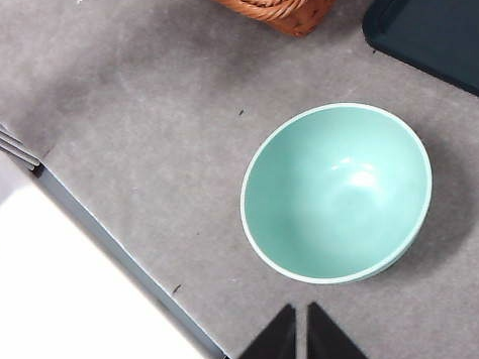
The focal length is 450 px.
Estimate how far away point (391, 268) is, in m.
0.30
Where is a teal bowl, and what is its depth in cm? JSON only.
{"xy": [337, 188], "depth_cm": 33.5}
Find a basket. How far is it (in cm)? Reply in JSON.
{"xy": [292, 4], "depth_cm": 33.9}
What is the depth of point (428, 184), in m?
0.27
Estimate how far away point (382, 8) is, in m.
0.38
